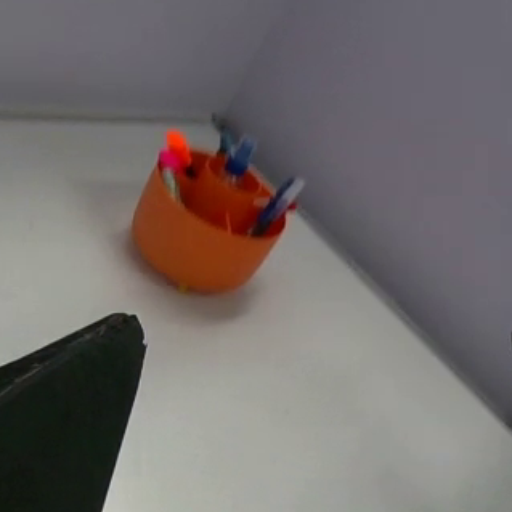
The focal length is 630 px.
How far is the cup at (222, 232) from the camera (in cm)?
63.5
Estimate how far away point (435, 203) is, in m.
0.879
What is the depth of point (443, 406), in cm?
76.0
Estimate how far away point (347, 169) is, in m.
0.947
